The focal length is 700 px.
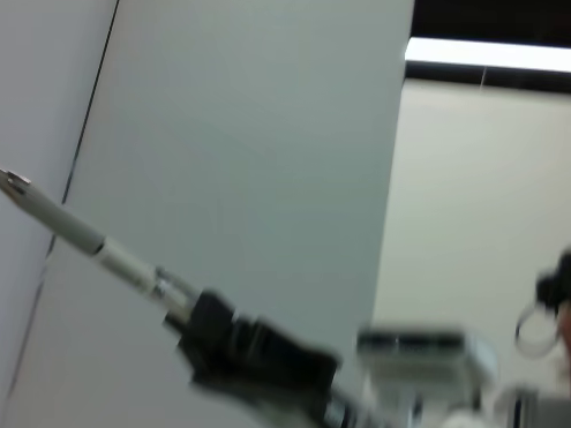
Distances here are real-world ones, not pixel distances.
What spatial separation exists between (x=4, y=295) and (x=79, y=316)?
101 mm

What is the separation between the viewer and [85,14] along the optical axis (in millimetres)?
865

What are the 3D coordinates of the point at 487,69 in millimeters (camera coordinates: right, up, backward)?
(1100, 788, -3895)

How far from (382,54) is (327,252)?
0.898 ft

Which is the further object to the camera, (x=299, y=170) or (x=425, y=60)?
(x=425, y=60)

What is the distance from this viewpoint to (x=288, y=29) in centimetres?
93.5

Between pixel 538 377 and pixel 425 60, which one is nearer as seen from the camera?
pixel 538 377

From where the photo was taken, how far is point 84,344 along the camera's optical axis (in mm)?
829

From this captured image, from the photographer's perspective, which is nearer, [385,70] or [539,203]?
[385,70]

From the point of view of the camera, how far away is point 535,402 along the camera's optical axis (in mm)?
1941

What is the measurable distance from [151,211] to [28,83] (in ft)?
0.70

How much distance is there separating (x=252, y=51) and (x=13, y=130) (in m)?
0.34

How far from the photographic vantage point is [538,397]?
1.94m

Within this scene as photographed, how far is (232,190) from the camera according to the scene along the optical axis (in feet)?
2.85

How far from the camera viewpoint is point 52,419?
81.1 centimetres

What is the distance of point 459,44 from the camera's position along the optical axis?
13.015 ft

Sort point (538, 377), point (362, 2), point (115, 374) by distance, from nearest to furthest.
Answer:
point (115, 374) < point (362, 2) < point (538, 377)

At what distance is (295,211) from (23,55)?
35.1 centimetres

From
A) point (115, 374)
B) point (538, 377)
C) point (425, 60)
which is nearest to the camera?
point (115, 374)

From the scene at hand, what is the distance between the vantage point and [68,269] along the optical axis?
0.85 metres

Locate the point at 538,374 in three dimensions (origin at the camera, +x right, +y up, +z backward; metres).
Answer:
(0.943, -0.601, -2.672)

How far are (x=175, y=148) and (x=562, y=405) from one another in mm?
1478

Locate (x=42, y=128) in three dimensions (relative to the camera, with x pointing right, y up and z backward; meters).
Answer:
(-0.272, 0.096, -0.784)
